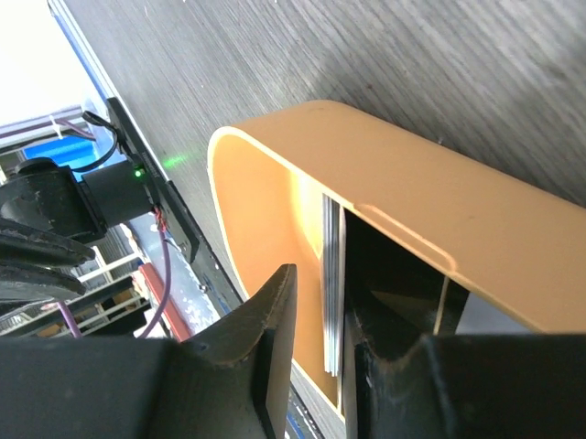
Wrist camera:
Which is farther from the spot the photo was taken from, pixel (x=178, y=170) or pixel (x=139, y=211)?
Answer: pixel (x=139, y=211)
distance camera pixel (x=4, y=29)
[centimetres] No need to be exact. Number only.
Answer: 55
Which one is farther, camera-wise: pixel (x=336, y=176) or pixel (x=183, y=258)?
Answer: pixel (x=183, y=258)
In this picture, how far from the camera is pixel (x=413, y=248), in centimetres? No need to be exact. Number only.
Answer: 7
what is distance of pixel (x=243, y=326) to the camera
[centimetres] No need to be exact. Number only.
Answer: 9
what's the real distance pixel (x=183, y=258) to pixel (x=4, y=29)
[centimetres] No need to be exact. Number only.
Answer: 39
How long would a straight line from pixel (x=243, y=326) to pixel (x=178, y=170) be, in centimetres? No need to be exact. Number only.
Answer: 30
